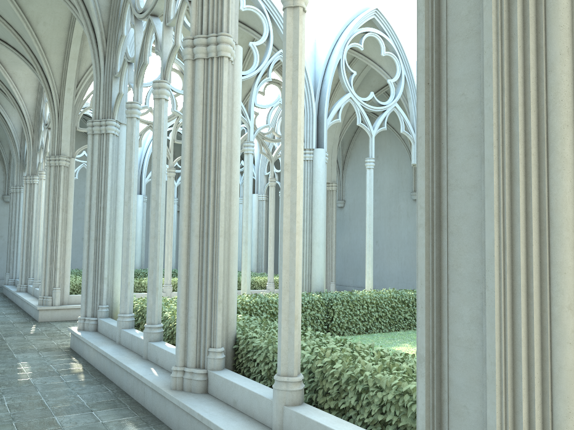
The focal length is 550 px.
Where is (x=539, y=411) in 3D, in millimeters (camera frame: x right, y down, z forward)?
(1090, 847, 2369)

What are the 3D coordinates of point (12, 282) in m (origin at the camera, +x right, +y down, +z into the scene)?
(-10.14, 2.50, 20.07)

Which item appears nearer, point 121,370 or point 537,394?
point 537,394

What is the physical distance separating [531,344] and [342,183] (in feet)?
72.4

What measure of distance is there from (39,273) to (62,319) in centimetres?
343

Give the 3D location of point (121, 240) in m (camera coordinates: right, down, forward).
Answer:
(-3.01, 0.46, 9.85)

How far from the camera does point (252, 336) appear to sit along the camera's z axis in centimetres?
581

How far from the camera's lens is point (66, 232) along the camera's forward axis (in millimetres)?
13667

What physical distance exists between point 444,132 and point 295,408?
98.2 inches

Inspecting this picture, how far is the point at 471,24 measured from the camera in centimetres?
269

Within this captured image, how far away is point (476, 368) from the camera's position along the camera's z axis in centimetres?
257

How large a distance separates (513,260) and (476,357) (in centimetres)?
50

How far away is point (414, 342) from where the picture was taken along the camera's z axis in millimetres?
10515

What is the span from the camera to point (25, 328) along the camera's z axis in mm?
11977

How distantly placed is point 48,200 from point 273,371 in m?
10.3

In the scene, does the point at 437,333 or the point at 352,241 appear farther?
the point at 352,241

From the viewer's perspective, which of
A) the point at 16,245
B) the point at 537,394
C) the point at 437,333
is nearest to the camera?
the point at 537,394

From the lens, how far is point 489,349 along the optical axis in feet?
7.94

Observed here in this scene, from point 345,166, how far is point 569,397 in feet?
72.6

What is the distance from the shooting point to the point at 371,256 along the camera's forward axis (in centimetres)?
1302

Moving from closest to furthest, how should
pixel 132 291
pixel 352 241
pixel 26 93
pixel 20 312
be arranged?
pixel 132 291
pixel 20 312
pixel 26 93
pixel 352 241

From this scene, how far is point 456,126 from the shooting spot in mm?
2740
